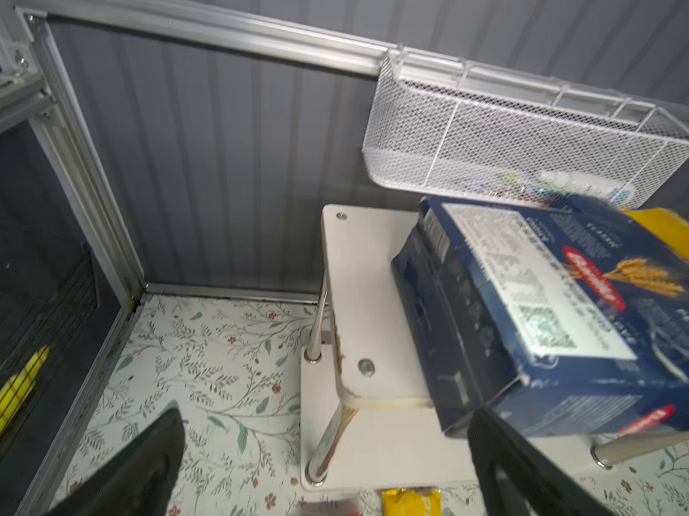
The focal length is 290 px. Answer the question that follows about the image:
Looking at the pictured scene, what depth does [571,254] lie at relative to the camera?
21.1cm

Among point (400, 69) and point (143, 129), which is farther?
point (143, 129)

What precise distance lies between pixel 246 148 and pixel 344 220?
247mm

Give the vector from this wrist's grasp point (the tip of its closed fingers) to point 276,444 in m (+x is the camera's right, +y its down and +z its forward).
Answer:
(-0.104, 0.228, 0.365)

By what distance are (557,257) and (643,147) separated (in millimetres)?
294

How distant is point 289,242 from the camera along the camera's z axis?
1.938 ft

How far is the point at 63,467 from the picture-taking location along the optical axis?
1.259 ft

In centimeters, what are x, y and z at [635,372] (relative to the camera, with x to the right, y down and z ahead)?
(14.0, 5.2, 15.0)

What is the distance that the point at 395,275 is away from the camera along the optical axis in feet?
0.879

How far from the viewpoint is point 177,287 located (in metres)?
0.617

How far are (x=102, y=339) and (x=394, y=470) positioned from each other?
570 millimetres

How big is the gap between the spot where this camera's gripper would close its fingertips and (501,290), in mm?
121

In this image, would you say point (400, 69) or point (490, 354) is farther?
point (400, 69)

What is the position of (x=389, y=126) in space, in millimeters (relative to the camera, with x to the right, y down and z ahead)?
(50, -139, 331)

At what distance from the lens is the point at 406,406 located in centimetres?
19.7

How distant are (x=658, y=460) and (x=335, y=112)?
82.9 cm

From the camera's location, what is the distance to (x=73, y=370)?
18.21 inches

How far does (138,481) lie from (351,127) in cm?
45.3

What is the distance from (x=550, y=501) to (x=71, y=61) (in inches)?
22.44

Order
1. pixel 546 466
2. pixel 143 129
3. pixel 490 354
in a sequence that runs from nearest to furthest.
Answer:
1. pixel 546 466
2. pixel 490 354
3. pixel 143 129

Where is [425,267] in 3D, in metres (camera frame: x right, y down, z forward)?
(0.059, 0.006, 0.219)

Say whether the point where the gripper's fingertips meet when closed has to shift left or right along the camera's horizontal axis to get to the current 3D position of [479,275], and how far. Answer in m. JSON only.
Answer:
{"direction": "right", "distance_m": 0.082}

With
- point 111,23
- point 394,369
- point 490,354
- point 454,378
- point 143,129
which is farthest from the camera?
point 143,129

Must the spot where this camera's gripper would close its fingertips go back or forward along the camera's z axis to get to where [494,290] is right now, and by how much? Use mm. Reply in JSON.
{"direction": "forward", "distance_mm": 69}

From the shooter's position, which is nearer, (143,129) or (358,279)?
(358,279)

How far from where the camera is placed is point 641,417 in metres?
0.167

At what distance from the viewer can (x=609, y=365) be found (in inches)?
5.82
